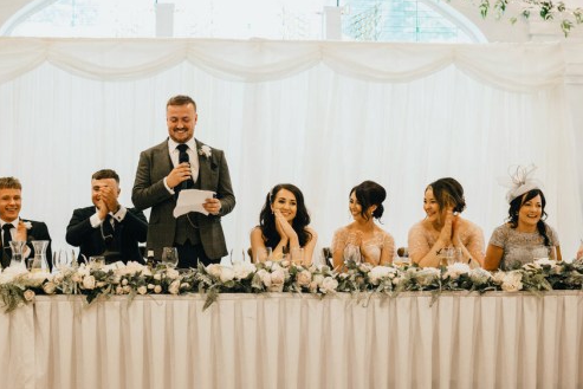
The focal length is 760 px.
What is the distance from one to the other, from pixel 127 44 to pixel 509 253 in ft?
11.7

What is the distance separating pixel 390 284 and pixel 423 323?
256 millimetres

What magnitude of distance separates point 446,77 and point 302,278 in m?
3.84

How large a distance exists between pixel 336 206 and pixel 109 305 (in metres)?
3.48

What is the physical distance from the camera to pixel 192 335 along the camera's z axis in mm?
3529

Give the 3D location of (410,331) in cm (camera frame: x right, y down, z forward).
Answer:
(57, 66, 366)

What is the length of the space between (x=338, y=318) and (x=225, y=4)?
15.5 ft

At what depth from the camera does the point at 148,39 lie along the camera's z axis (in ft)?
20.7

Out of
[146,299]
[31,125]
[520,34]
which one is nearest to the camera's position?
[146,299]

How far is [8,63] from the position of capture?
6.19m

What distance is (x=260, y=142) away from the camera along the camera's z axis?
21.7ft

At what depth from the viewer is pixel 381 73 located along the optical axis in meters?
6.53

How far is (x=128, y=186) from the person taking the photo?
652cm

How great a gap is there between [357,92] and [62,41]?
2550 millimetres

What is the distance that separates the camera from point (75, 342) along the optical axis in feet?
11.4

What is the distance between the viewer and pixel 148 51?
6.33 m

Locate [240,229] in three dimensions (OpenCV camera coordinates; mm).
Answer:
(-442, 308, 6590)

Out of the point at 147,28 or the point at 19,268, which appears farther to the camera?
the point at 147,28

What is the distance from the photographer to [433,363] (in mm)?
3707

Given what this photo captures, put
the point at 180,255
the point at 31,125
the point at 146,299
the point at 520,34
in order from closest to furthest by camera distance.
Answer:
the point at 146,299 → the point at 180,255 → the point at 31,125 → the point at 520,34

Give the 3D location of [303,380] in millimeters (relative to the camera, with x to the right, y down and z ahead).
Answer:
(56, 890, 3641)

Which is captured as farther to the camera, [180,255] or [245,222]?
[245,222]

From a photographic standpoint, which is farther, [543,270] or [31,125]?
[31,125]
